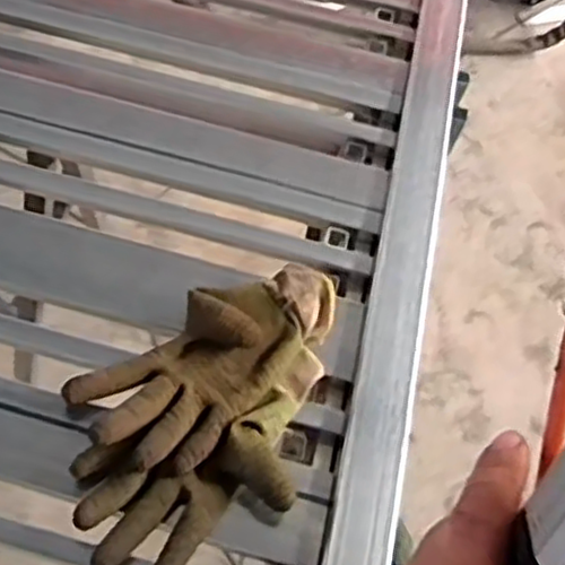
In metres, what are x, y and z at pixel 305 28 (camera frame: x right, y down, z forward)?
(0.027, -0.295, 0.914)

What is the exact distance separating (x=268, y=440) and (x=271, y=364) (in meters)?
0.07

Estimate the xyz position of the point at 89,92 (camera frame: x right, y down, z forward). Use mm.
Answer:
(-205, -202, 824)

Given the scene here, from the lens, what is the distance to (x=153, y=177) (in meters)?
0.80

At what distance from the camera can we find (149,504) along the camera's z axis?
61.2cm

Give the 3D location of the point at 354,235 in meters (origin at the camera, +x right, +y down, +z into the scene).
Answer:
(0.070, -0.047, 0.794)

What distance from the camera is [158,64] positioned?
0.86 metres

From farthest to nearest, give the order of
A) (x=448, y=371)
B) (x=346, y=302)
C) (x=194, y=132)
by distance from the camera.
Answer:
1. (x=448, y=371)
2. (x=194, y=132)
3. (x=346, y=302)

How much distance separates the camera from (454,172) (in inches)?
72.82

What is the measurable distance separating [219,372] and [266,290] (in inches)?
3.16

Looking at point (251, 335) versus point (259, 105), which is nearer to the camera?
point (251, 335)

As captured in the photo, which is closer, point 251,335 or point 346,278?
point 251,335

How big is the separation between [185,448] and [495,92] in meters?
1.66

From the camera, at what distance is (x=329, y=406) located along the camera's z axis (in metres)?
0.71

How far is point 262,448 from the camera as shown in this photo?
634 mm

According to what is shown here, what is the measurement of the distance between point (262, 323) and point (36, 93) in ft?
1.17

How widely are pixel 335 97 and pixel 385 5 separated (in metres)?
0.15

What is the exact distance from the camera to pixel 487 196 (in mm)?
1779

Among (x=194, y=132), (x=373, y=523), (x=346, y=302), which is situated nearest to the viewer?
(x=373, y=523)

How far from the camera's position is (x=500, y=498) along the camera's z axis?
32.3 centimetres

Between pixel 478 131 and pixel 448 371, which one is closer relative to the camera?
pixel 448 371

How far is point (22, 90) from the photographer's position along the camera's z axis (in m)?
0.81

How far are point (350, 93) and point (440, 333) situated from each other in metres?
0.84
